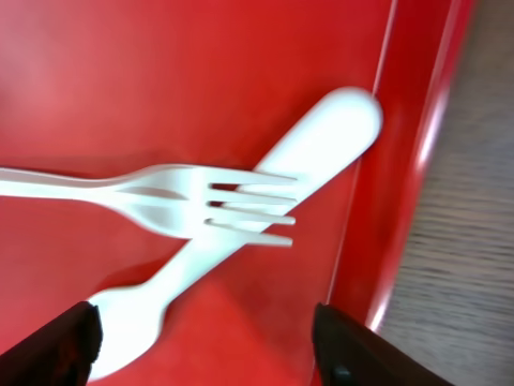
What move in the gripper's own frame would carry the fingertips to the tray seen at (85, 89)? 4 cm to the left; 5 cm up; 6 cm forward
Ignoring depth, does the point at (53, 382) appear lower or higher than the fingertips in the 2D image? lower
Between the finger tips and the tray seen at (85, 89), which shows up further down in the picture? the finger tips
